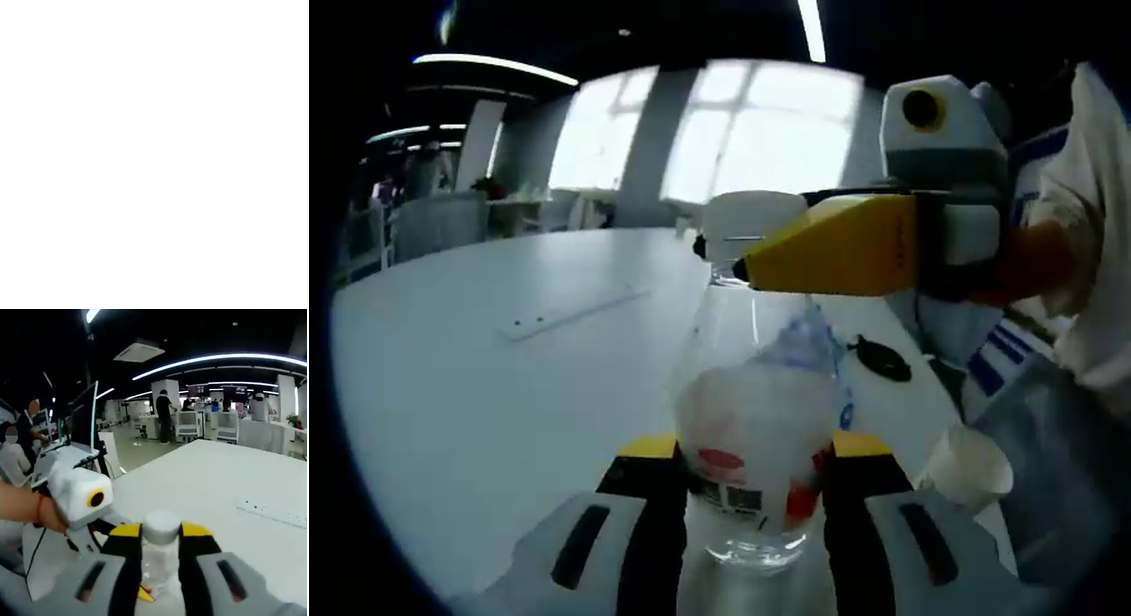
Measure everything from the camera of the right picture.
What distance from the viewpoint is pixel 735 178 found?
2380 mm

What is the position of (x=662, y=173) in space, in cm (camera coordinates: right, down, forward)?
(-90.8, -153.3, 254.5)

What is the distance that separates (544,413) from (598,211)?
9.495 feet

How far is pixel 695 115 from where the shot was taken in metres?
2.270

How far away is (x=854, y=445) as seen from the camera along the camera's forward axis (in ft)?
0.295

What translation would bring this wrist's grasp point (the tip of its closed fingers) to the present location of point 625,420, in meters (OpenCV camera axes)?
(-0.095, 0.035, 0.071)

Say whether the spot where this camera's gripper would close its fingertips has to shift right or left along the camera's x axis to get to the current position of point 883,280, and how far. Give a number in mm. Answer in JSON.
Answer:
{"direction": "right", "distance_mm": 38}

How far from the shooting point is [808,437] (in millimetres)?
75

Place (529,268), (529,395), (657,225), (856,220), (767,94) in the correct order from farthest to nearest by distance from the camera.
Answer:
1. (657,225)
2. (767,94)
3. (529,268)
4. (529,395)
5. (856,220)

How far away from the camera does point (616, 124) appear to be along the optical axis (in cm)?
249.6

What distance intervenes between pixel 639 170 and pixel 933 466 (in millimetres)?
3299

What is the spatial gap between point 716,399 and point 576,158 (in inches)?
166.56

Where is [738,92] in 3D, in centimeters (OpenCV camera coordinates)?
(-7.6, -227.8, 208.9)

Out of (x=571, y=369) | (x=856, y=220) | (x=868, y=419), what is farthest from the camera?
(x=868, y=419)

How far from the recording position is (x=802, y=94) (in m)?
1.941

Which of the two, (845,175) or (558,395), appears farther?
(845,175)

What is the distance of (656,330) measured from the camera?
0.350 metres

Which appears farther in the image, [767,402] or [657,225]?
[657,225]

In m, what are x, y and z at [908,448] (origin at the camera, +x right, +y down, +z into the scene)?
(0.180, 0.145, 0.235)

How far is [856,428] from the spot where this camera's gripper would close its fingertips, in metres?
0.193

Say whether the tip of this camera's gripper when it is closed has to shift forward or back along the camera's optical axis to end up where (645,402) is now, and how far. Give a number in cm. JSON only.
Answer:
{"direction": "forward", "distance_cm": 9.8}

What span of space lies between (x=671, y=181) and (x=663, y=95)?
1168 millimetres

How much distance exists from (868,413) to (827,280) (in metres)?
0.286

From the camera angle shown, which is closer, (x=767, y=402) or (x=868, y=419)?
(x=767, y=402)

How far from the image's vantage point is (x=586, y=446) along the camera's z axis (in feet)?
0.518

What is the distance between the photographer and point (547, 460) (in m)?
0.132

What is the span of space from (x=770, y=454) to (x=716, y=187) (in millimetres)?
2738
